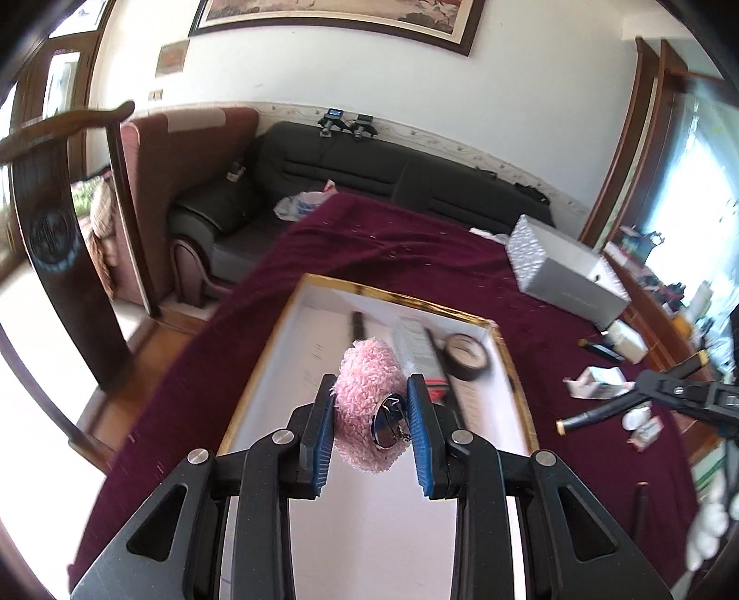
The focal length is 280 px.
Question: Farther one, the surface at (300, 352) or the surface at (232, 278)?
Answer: Between the surface at (300, 352) and the surface at (232, 278), the object deeper in the scene is the surface at (232, 278).

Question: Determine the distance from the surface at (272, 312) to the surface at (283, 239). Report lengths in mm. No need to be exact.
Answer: A straight line from the surface at (272, 312) to the surface at (283, 239) would be 174 mm long.

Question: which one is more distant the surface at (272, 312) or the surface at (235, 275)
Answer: Of the surface at (272, 312) and the surface at (235, 275), the more remote from the camera is the surface at (235, 275).

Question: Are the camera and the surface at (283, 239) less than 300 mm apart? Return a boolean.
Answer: False

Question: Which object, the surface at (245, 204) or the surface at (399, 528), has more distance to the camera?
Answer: Comparing how far the surface at (245, 204) and the surface at (399, 528) are from the camera, the farther is the surface at (245, 204).

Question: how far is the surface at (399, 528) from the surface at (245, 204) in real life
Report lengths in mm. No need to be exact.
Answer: The vector from the surface at (245, 204) to the surface at (399, 528) has a length of 1351 mm.

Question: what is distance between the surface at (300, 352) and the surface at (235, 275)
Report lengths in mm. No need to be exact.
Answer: The distance separating the surface at (300, 352) and the surface at (235, 275) is roughly 1002 mm.

